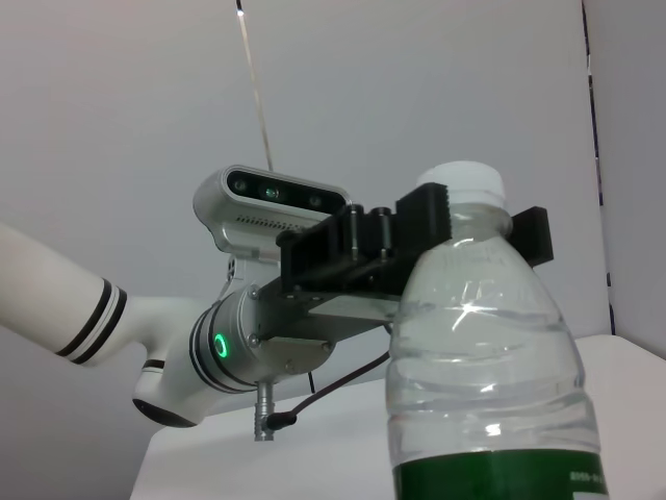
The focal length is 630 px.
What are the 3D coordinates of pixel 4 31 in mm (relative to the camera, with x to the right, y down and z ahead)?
(-358, -235, 678)

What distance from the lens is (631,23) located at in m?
0.670

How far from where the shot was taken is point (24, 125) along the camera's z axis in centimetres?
69.9

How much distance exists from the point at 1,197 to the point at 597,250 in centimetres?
71.4

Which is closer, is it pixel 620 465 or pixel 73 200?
pixel 620 465

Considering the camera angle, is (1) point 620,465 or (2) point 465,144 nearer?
(1) point 620,465

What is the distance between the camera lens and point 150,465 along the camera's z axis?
0.678 m

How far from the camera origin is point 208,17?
2.290 feet

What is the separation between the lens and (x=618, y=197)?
0.757m

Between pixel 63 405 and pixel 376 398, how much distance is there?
374 mm

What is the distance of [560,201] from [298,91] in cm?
35.0

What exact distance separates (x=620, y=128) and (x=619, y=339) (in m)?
0.262

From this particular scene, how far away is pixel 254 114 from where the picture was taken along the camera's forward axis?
72.5cm

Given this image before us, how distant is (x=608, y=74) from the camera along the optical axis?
0.728 meters

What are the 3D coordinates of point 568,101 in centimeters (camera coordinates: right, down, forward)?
(27.5, -18.0, 76.5)

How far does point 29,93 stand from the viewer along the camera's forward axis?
0.693m

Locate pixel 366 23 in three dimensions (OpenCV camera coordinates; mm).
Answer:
(30, -258, 717)

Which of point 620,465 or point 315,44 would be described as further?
point 315,44

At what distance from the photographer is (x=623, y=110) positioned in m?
0.713

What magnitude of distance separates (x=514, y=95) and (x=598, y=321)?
31.4 cm

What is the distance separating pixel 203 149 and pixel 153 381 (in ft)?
1.244
